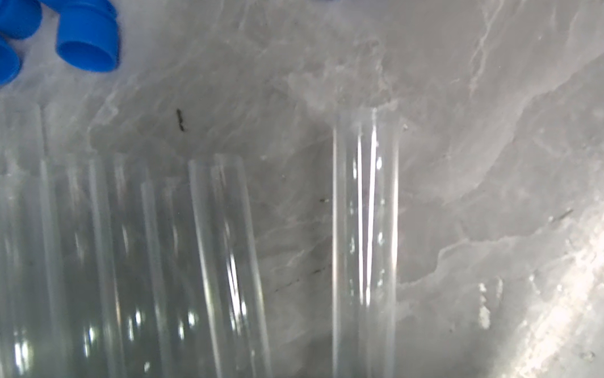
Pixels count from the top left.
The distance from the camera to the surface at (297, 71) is 12 centimeters.
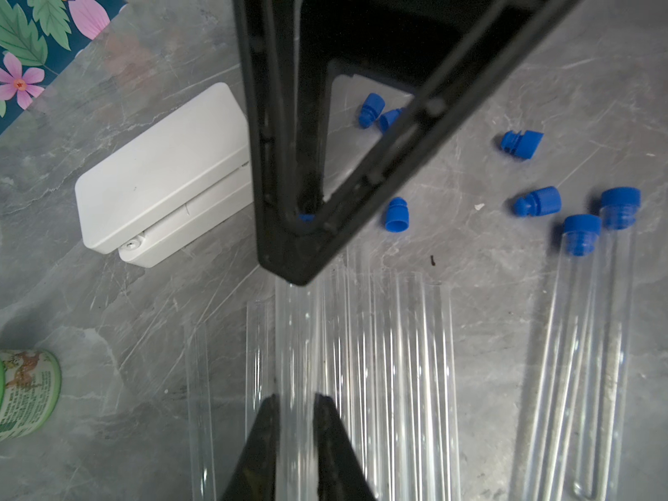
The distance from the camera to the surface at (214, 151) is 18 centimeters.
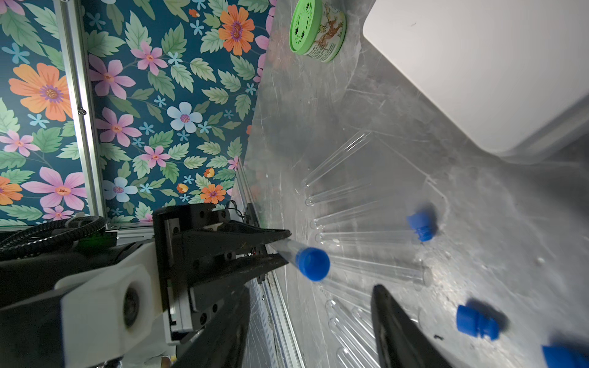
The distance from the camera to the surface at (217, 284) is 17 centimeters.
